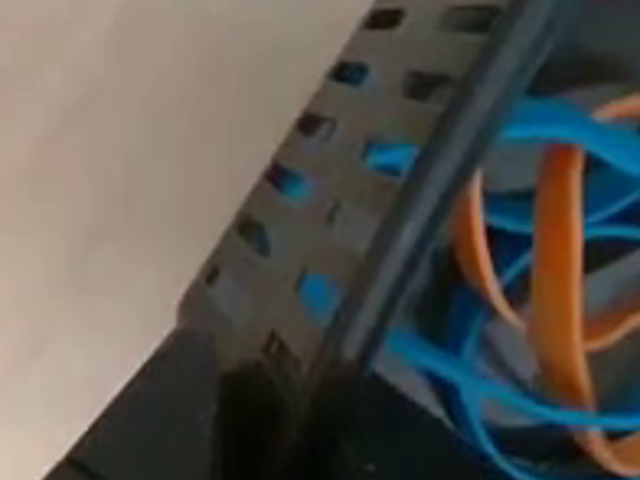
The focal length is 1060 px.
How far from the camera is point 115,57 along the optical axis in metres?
0.167

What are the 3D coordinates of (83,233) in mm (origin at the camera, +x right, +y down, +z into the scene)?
(-39, -1, 172)

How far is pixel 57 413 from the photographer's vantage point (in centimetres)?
17.8

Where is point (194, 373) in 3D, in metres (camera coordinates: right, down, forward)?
(-0.011, 0.011, 0.092)

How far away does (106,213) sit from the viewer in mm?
173

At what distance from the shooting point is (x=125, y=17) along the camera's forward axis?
0.166 m

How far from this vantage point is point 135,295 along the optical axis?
179 millimetres

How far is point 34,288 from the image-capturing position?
171 millimetres

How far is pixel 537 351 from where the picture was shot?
12.7 cm

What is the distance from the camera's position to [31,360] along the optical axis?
173mm

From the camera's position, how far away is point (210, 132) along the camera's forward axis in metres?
0.178
